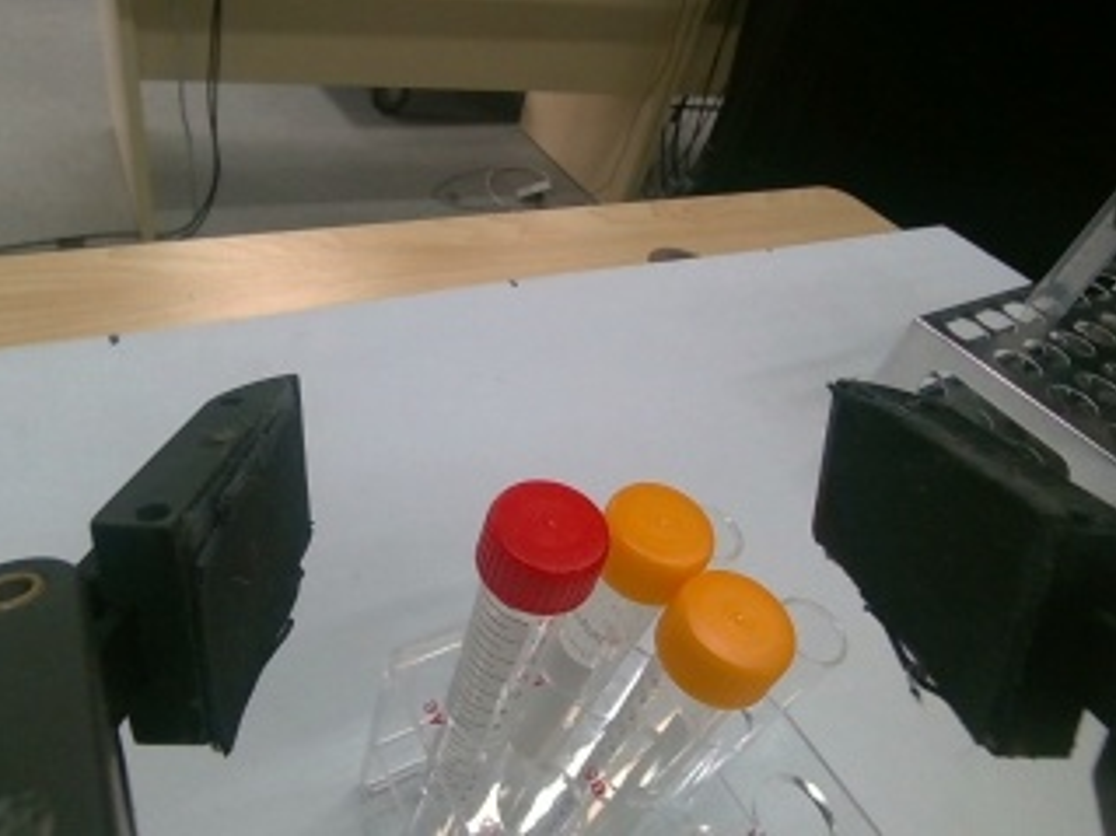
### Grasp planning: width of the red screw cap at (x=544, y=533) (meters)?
about 0.019 m

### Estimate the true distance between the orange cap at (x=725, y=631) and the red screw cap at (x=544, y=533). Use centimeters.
about 3.3 cm

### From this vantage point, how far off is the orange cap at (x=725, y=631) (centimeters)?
about 12.2 cm

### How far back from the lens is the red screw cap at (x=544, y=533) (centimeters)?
about 12.2 cm

